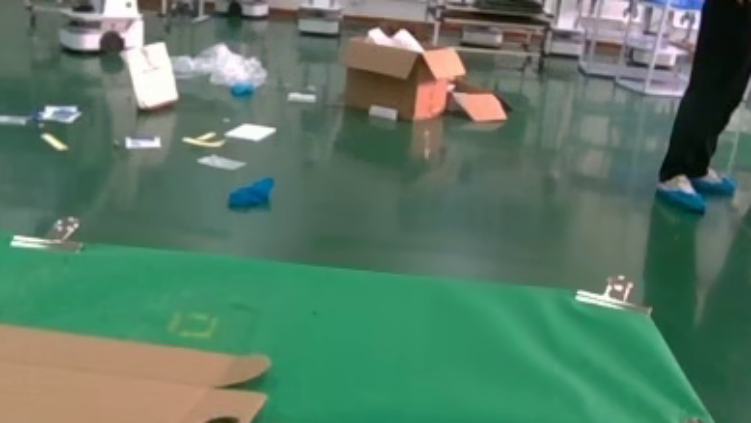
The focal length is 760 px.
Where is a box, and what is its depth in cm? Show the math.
Pixel: (404, 82)
Opposite edges: (348, 75), (448, 86)
Apparent size = √((448 - 348)² + (86 - 75)²) = 101 px
Physical size ≈ 58.9 cm
Depth = focal length · physical size / apparent size = 760 · 58.9 / 101 = 443.2 cm
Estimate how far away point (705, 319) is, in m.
2.400
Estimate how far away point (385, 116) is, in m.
4.428
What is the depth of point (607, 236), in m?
3.006
